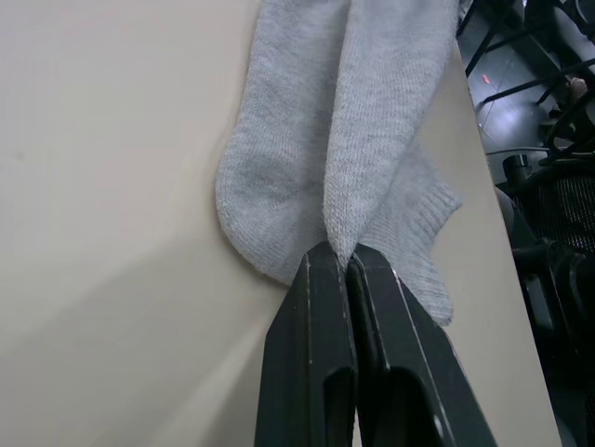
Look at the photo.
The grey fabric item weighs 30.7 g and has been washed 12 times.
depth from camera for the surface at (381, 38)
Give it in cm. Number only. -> 12.5
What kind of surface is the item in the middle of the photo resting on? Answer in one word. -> Table
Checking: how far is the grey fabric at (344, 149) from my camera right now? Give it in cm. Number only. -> 9.6
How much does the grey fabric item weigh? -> The grey fabric item weighs 30.7 g.
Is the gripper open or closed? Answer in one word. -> Closed
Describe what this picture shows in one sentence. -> A black gripper is pinching a piece of soft grey fabric over a pale tabletop, with dark, cluttered equipment in the background.
